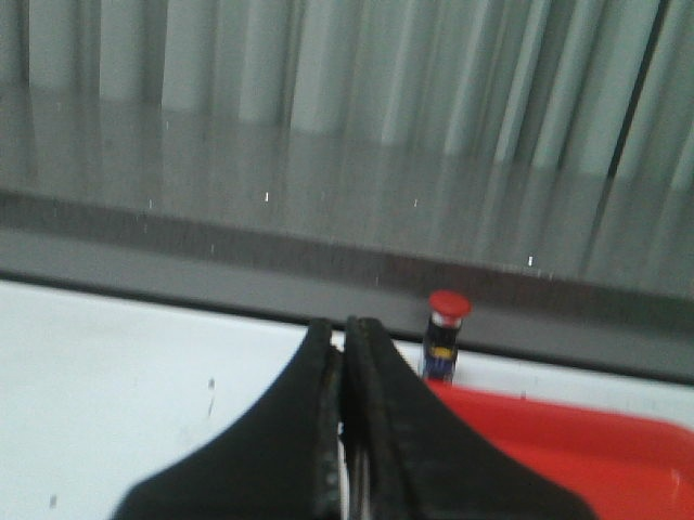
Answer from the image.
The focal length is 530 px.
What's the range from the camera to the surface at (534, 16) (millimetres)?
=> 1050
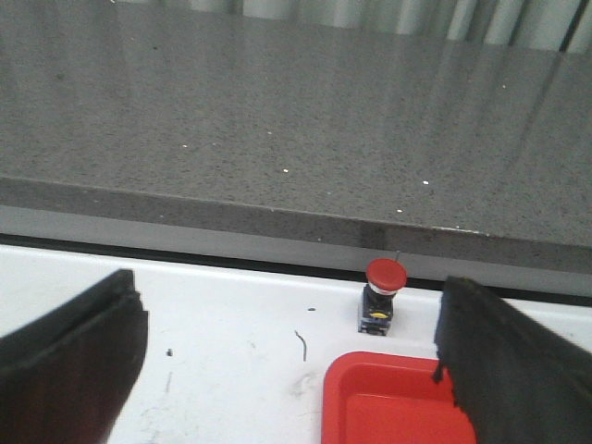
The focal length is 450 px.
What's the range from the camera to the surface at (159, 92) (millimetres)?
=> 656
